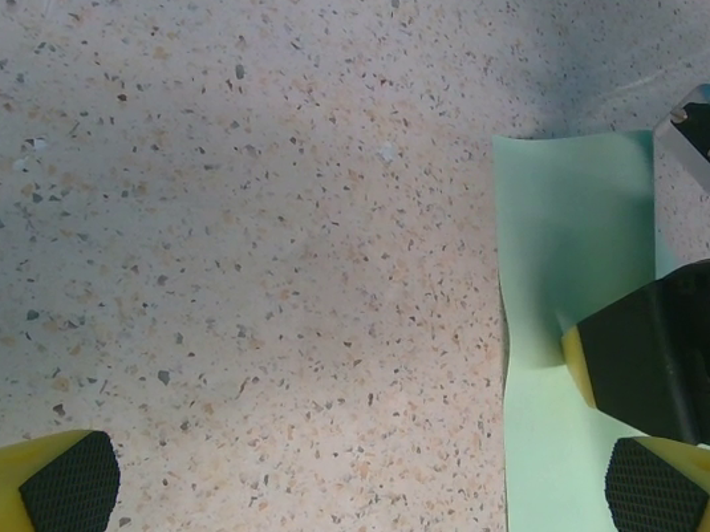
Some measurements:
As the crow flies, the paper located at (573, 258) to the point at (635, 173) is 9 cm.
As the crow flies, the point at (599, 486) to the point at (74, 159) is 26 cm.
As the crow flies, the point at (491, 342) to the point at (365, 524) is 9 cm.
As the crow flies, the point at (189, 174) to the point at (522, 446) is 18 cm.
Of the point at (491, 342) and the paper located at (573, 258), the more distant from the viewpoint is the paper located at (573, 258).
